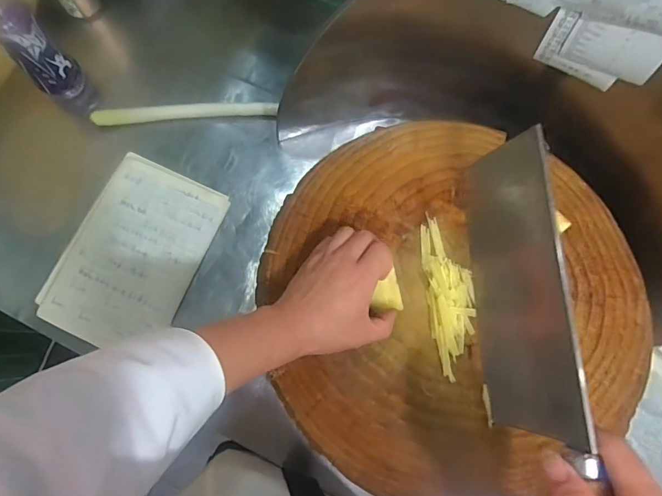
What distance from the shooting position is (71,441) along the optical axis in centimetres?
25.9

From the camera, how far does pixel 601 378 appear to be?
1.516 feet

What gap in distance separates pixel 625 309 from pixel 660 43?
259mm

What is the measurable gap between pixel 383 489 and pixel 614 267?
338 millimetres

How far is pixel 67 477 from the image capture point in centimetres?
25.6

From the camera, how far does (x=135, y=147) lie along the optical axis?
2.035 feet

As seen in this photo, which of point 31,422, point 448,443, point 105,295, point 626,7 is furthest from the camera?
point 105,295

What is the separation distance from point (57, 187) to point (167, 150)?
158mm

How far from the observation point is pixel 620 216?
55.9 cm

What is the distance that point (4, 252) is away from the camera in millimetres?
642

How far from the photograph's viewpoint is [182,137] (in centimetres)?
62.8

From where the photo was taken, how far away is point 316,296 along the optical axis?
0.40 m

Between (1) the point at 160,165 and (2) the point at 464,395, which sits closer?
(2) the point at 464,395

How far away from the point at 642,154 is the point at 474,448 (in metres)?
0.37

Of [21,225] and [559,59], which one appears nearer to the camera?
[559,59]

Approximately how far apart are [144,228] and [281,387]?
0.985 feet

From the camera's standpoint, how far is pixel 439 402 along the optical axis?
454mm

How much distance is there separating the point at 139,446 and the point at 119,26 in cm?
70.8

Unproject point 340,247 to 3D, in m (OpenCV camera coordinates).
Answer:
(0.008, -0.001, 0.430)

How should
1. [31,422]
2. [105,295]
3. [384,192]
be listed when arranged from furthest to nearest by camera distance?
[105,295]
[384,192]
[31,422]

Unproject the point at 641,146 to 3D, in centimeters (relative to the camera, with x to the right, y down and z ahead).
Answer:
(34.1, -11.3, 49.5)

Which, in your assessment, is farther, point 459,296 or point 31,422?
point 459,296

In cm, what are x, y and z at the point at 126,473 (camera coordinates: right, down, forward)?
(-13.7, 15.0, 28.5)
